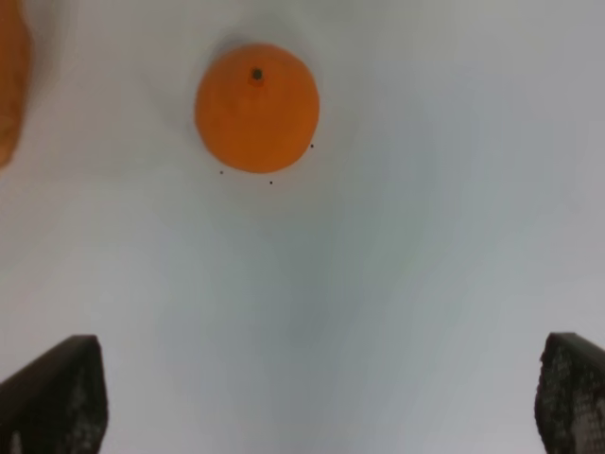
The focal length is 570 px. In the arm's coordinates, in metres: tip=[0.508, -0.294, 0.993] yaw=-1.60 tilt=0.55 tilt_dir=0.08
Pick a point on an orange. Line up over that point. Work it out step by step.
Orange: pixel (257, 106)
Going straight down, the gripper lands at: (332, 338)
Offset right in the image ≈ -0.042 m
Offset up in the image ≈ 0.135 m
Image right, in the arm's axes = (cos(yaw), sin(yaw)) = (cos(-1.60), sin(-1.60)) = (-0.029, -1.000)
Image up, in the arm's axes = (-sin(yaw), cos(yaw)) = (1.000, -0.029)
Move = offset right * image right + offset up * image up = -0.042 * (-0.029, -1.000) + 0.135 * (1.000, -0.029) = (0.136, 0.038) m
Target = tip + move = (0.508, -0.294) + (0.136, 0.038) = (0.644, -0.256) m
Length of the move = sqrt(0.136^2 + 0.038^2) = 0.141 m
Lined up before the move (within 0.02 m)? 0.141 >= 0.02, so no
